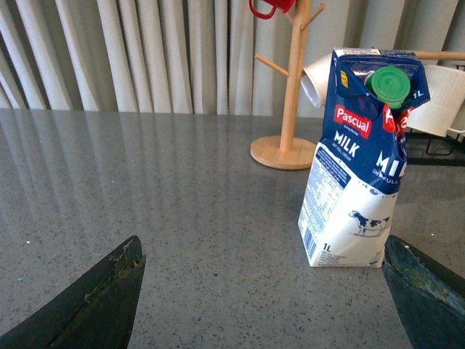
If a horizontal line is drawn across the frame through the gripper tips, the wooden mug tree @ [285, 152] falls above it.
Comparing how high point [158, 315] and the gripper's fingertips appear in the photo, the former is lower.
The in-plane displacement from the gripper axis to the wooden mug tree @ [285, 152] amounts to 8.5 centimetres right and 14.7 centimetres down.
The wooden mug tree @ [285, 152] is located 42.5 centimetres from the end effector's fingertips.
